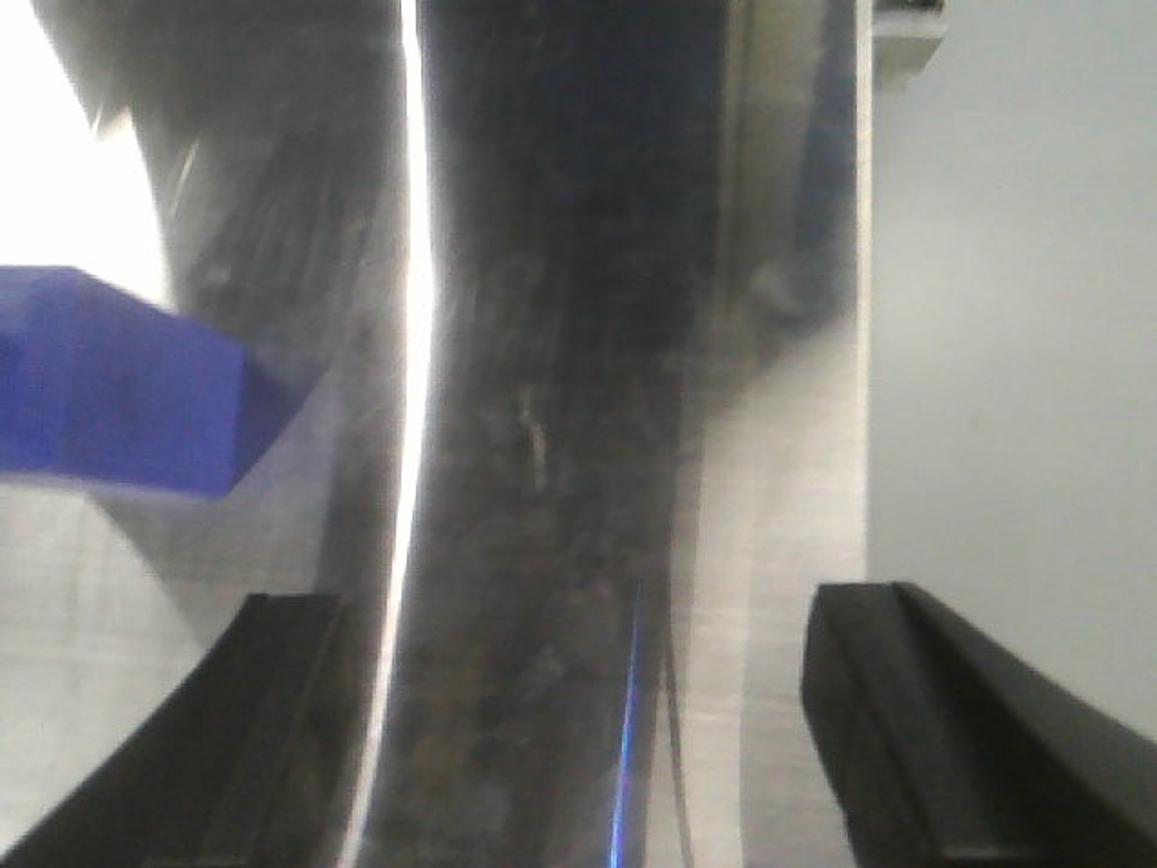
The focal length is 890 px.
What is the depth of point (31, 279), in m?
0.188
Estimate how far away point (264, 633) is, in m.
0.096
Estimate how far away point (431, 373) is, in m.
0.251
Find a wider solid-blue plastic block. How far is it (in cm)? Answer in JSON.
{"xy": [122, 393], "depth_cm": 21.2}
